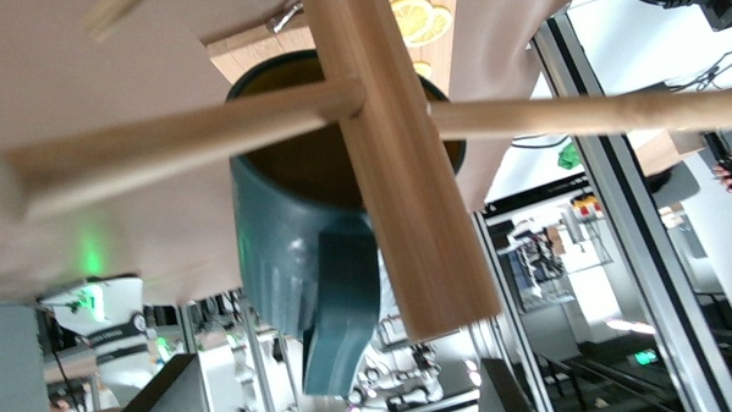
**gripper-frame offset to the dark teal cup? Answer in m.**
Left 0.008 m, up 0.050 m, back 0.016 m

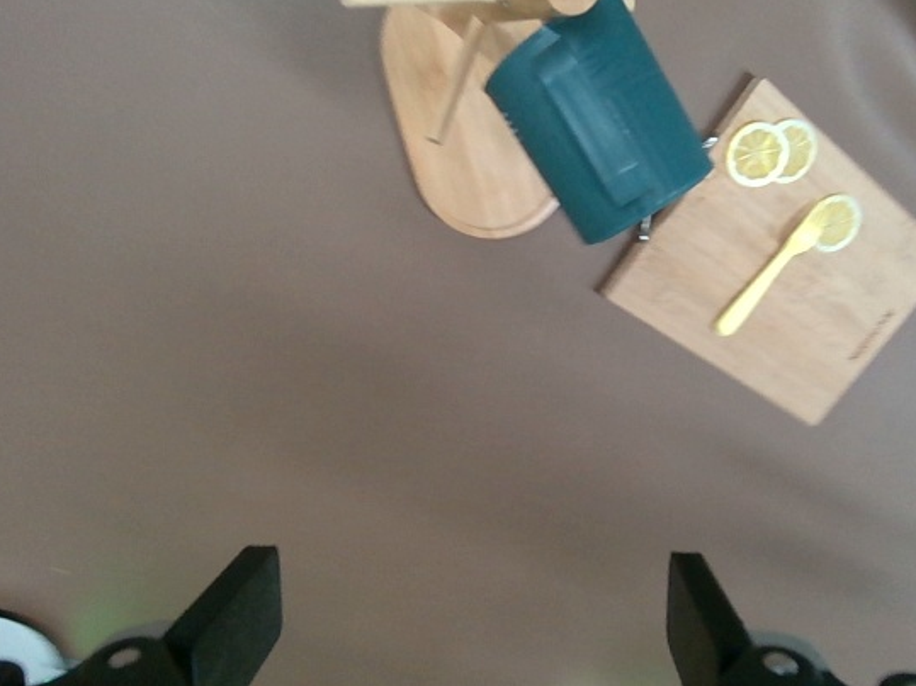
**gripper-frame offset to the dark teal cup? Answer in m.**
Right 0.040 m, up 0.151 m, forward 0.123 m

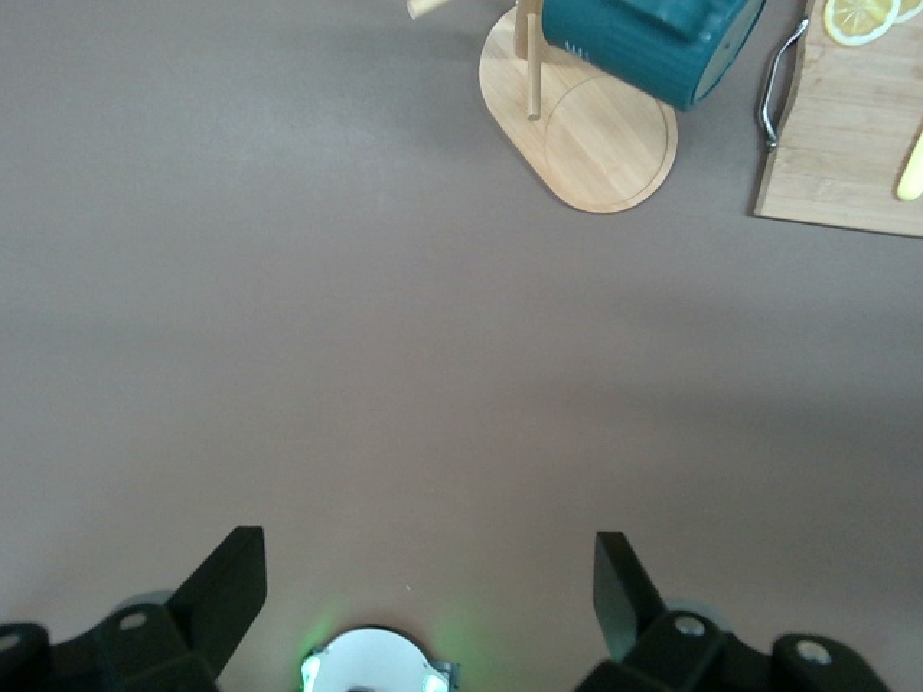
**gripper-frame offset to the dark teal cup? Answer in m.**
Right 0.118 m, up 0.209 m, forward 0.145 m

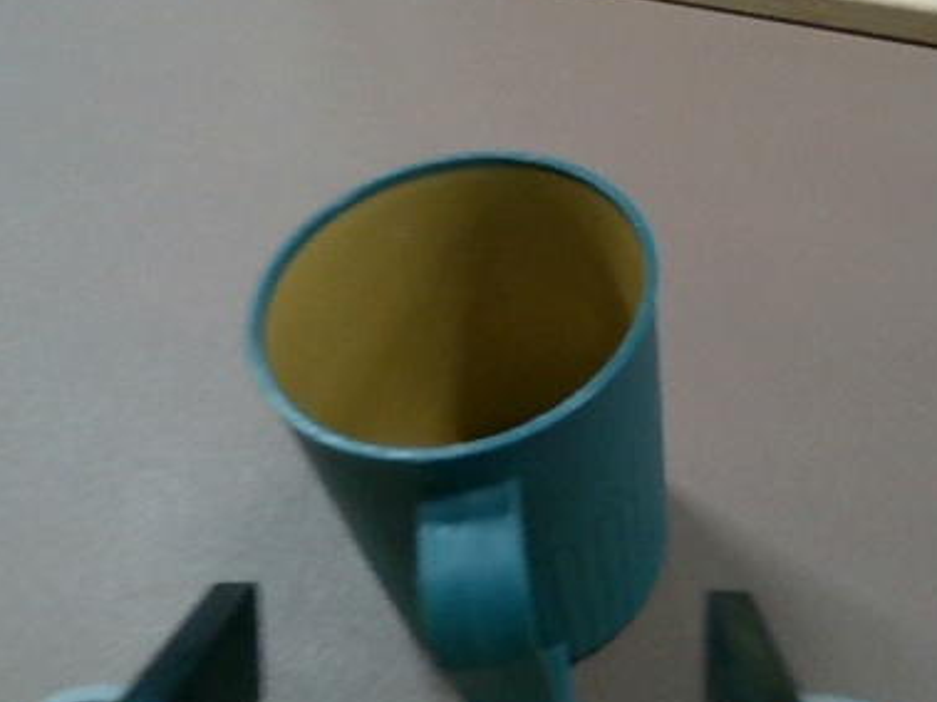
**gripper-frame offset to the teal-green cup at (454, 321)? Answer in m.**
Left 0.013 m, up 0.047 m, forward 0.091 m

